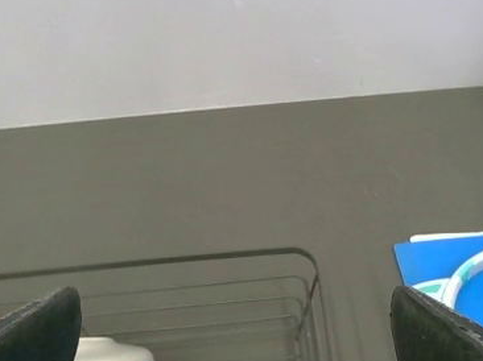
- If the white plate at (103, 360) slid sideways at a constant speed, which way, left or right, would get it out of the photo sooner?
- Left.
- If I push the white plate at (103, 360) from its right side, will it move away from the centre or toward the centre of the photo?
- Away from the centre.
